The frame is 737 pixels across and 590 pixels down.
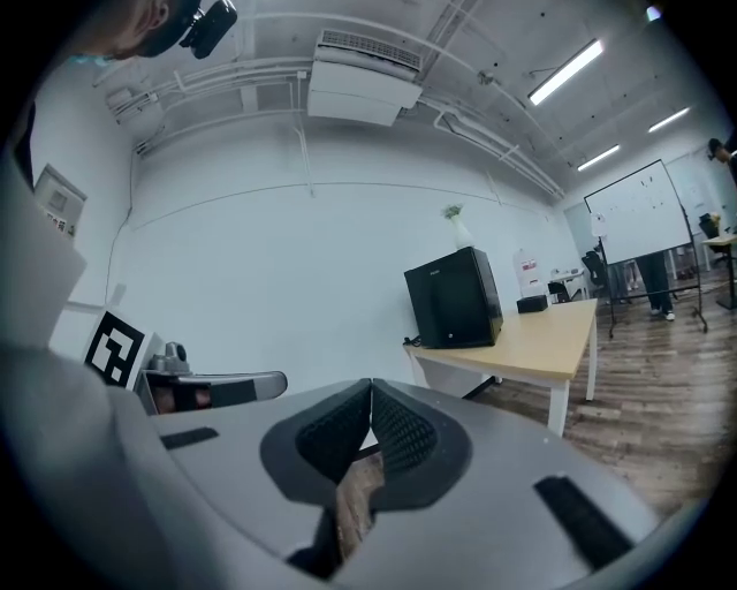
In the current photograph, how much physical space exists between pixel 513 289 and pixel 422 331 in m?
1.762

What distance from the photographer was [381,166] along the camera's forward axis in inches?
59.34

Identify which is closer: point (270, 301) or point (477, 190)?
point (270, 301)

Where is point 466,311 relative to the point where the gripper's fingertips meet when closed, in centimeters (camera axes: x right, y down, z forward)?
(48.0, 3.3, 68.8)

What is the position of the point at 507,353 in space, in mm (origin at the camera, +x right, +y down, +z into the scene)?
(575, 249, 606)

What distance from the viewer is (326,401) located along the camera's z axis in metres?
0.078

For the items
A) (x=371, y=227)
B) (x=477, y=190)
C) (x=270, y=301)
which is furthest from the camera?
(x=477, y=190)

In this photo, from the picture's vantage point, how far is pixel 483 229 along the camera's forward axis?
6.042 feet

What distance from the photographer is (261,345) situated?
969 millimetres

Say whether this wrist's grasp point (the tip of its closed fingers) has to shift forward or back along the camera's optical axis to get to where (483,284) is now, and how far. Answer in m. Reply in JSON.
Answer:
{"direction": "forward", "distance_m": 0.635}

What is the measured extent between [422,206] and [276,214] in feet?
4.268

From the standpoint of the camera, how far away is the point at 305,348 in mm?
1051

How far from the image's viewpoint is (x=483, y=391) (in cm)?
146.6

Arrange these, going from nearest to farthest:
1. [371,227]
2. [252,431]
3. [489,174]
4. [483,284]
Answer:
[252,431]
[483,284]
[371,227]
[489,174]

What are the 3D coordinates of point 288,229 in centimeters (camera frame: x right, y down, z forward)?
(-59.3, -46.2, 113.7)

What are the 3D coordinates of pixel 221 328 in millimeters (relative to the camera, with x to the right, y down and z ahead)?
(-955, 221, 899)

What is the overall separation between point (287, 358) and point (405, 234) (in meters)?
1.318

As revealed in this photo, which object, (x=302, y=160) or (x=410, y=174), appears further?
(x=410, y=174)

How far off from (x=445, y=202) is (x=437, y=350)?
159.7cm

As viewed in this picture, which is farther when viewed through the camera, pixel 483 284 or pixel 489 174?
pixel 489 174

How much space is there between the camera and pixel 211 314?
88.9cm

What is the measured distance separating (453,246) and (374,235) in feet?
2.725

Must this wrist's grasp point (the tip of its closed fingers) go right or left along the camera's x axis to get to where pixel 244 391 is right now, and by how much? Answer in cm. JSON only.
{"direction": "left", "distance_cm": 10.6}

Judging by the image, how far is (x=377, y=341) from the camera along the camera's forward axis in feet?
3.953

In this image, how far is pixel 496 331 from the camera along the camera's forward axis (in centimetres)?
78.8

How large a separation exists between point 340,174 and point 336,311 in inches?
46.80

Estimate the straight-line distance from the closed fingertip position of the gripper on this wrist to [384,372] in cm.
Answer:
119.4
